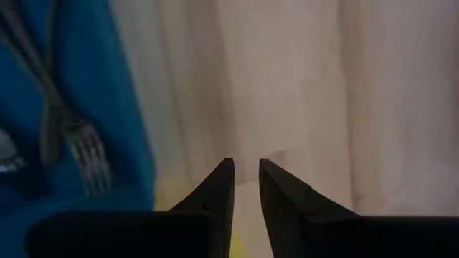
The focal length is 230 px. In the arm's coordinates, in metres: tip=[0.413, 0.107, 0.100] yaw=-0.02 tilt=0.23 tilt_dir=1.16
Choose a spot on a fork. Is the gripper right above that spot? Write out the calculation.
Fork: pixel (66, 124)
Spot straight below the gripper: (232, 135)
Gap right in the picture ≈ -0.142 m
Gap up in the picture ≈ 0.013 m
Picture right, in the arm's axes = (cos(yaw), sin(yaw)) = (cos(-0.02), sin(-0.02)) = (1.000, -0.020)
Picture up, in the arm's axes = (-sin(yaw), cos(yaw)) = (0.020, 1.000)
Move = gap right × picture right + gap up × picture up = -0.142 × (1.000, -0.020) + 0.013 × (0.020, 1.000) = (-0.142, 0.016) m
Target = tip + move = (0.413, 0.107) + (-0.142, 0.016) = (0.271, 0.123) m
Length of the move = √((-0.142)² + 0.016²) = 0.143 m
Lined up (within 0.02 m)? 0.143 ≥ 0.02, so no
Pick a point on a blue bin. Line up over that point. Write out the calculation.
Blue bin: pixel (95, 79)
Spot straight below the gripper: (232, 135)
Gap right in the picture ≈ -0.115 m
Gap up in the picture ≈ 0.051 m
Picture right, in the arm's axes = (cos(yaw), sin(yaw)) = (cos(-0.02), sin(-0.02)) = (1.000, -0.020)
Picture up, in the arm's axes = (-sin(yaw), cos(yaw)) = (0.020, 1.000)
Move = gap right × picture right + gap up × picture up = -0.115 × (1.000, -0.020) + 0.051 × (0.020, 1.000) = (-0.114, 0.053) m
Target = tip + move = (0.413, 0.107) + (-0.114, 0.053) = (0.299, 0.160) m
Length of the move = √((-0.114)² + 0.053²) = 0.126 m
Already lined up (within 0.02 m)? 0.126 ≥ 0.02, so no
